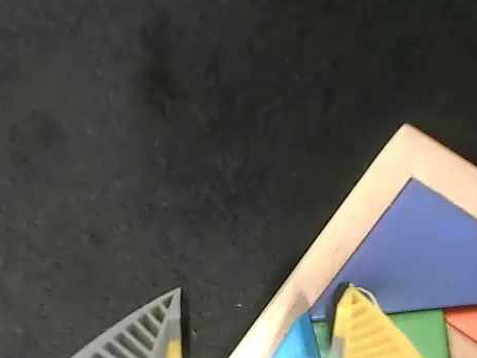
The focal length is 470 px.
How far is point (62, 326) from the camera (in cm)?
16.2
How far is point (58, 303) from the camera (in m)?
0.161
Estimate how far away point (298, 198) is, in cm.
13.4
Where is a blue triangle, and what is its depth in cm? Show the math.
Position in the image: (427, 255)
Edge pixels: (423, 185), (433, 308)
Apparent size = √((433 − 423)² + (308 − 185)²) = 123 px
Real size ≈ 3.3 cm
Depth = focal length × real size ÷ apparent size = 470 × 3.3 ÷ 123 = 12.6 cm
